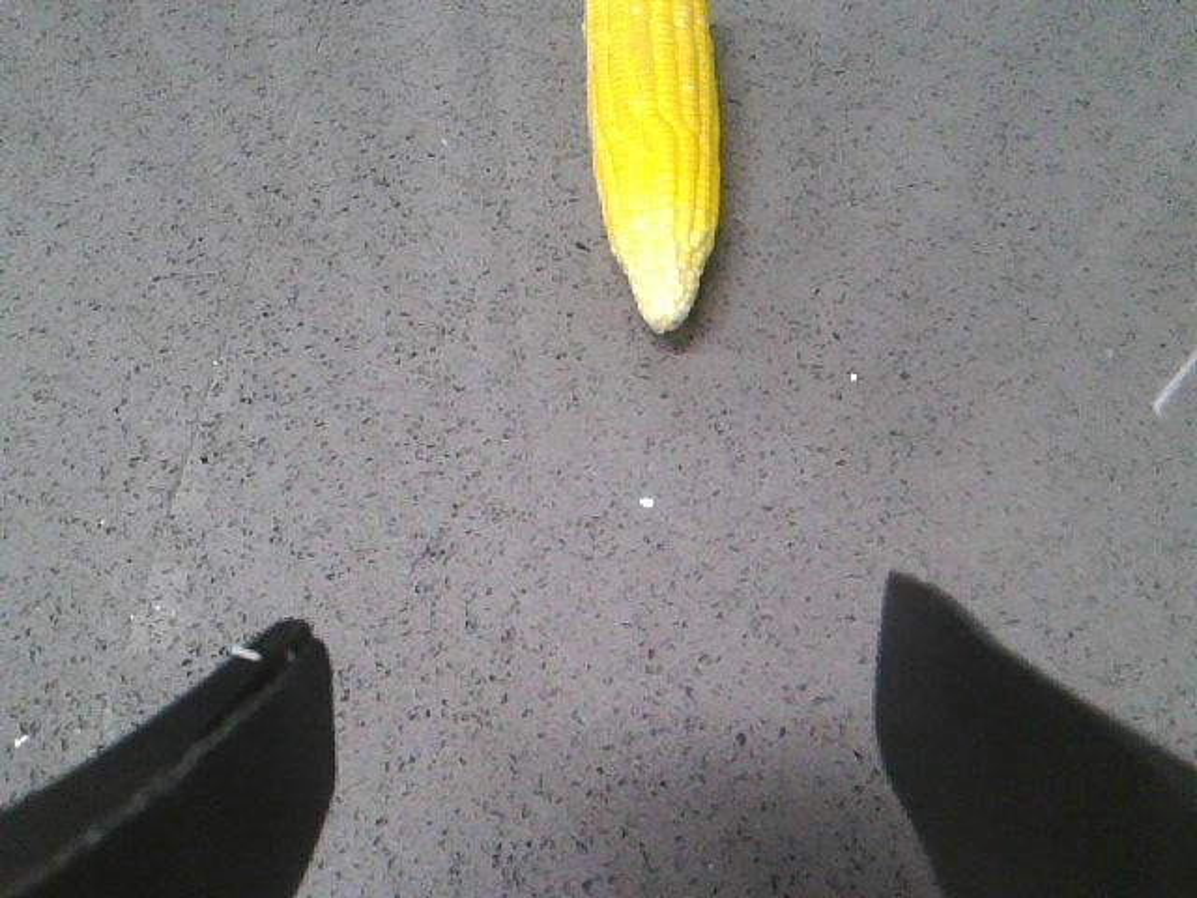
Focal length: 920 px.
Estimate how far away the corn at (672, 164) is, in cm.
33.3
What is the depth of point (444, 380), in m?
0.32
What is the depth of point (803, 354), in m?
0.32
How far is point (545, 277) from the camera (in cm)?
34.2
